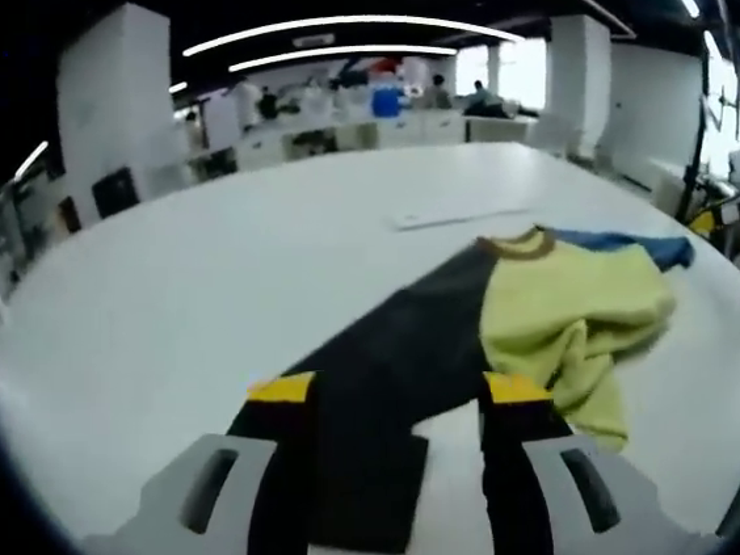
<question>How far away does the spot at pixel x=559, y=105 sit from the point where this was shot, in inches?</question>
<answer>113.7 in</answer>
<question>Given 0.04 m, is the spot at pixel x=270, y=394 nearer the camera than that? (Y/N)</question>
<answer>N</answer>
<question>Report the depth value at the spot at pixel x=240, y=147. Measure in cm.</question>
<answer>184.0 cm</answer>
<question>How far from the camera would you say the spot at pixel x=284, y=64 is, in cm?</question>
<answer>424.6 cm</answer>
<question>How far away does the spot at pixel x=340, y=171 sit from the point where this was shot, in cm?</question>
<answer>75.1 cm</answer>
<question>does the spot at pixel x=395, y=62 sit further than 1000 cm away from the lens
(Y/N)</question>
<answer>N</answer>
